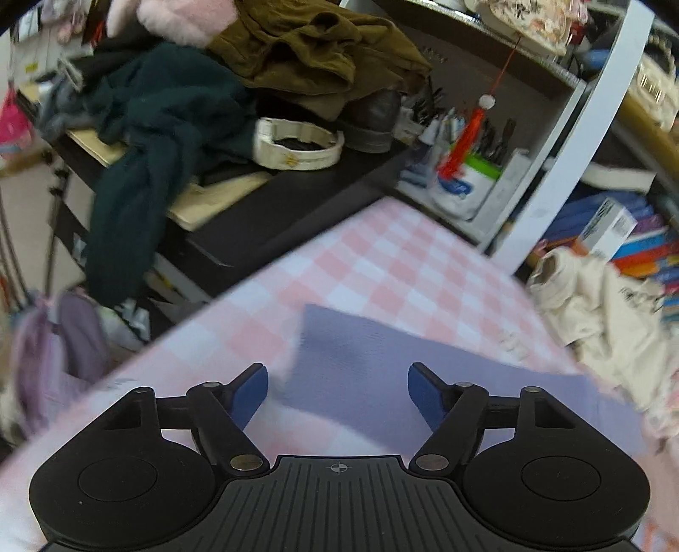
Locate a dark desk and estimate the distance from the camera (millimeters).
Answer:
(297, 204), 258 millimeters

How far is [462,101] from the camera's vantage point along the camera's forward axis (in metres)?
0.496

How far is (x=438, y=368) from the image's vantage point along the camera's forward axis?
0.203 m

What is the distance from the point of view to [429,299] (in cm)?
26.7

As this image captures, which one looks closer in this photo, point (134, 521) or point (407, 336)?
point (134, 521)

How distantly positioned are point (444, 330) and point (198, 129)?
256mm

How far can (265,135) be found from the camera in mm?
256

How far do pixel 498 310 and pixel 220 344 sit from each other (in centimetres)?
27.2

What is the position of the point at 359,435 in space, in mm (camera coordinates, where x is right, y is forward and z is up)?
(10, 151, -72)

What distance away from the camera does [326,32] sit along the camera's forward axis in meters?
0.220

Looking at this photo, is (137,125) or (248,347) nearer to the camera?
(248,347)

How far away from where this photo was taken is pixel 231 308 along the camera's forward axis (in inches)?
7.13

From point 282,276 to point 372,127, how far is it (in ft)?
0.692

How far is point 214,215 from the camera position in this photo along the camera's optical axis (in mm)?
220

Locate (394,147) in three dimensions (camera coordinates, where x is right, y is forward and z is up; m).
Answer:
(0.071, 0.387, 0.195)

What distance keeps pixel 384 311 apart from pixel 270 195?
13.2 centimetres

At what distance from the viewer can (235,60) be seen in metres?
0.234
